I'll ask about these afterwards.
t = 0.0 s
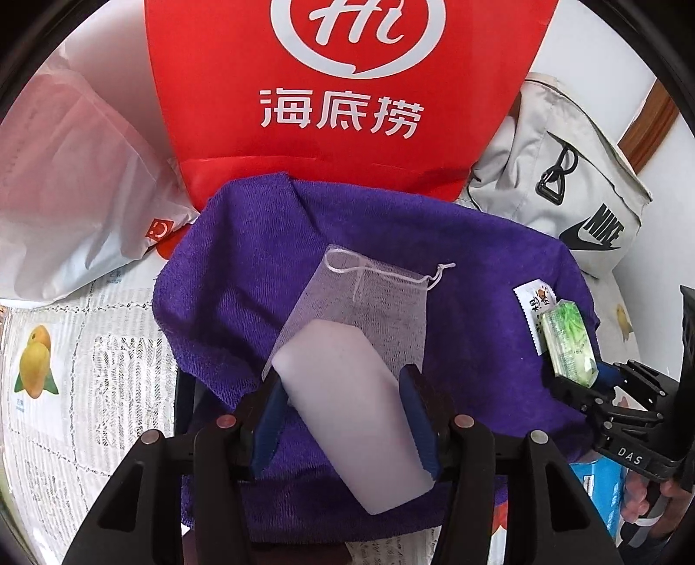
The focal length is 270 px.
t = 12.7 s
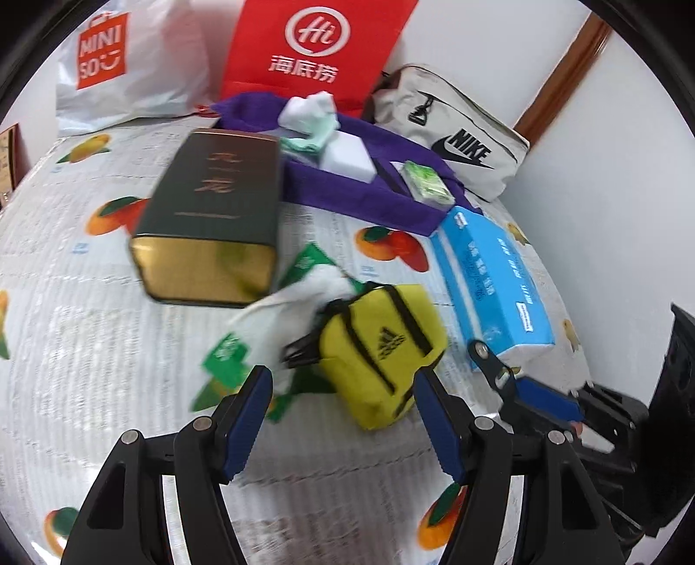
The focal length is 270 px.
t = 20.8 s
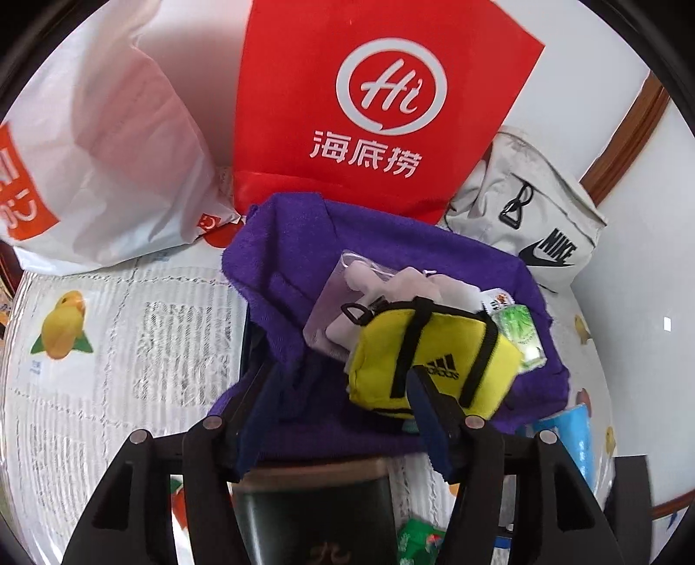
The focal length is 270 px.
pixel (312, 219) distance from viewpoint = 22.7 centimeters.
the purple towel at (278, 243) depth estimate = 21.6 centimeters.
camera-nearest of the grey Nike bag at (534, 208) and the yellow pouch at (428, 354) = The yellow pouch.
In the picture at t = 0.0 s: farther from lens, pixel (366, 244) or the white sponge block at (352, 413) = Pixel (366, 244).
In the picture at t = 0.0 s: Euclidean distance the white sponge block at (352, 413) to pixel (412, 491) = 3.9 centimeters.
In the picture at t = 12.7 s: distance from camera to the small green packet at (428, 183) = 31.5 centimeters.
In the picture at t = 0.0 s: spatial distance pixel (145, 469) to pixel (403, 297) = 16.4 centimeters.
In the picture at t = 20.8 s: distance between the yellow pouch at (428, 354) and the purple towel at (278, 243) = 14.7 centimeters.
